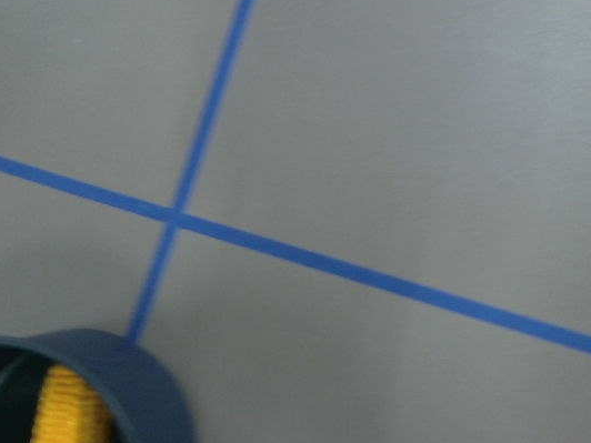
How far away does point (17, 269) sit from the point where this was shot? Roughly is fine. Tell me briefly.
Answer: From where the picture was taken, point (17, 269) is about 36 cm away.
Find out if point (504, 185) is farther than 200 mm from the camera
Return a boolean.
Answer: true
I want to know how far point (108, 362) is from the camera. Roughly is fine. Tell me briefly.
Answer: The depth of point (108, 362) is 28 cm.
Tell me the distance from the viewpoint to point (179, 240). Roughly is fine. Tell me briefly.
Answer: The distance between the lens and point (179, 240) is 34 cm.
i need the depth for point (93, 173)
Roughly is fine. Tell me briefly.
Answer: The estimated depth of point (93, 173) from the camera is 35 cm.
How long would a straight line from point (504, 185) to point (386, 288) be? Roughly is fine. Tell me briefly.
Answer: The straight-line distance between point (504, 185) and point (386, 288) is 10 cm.
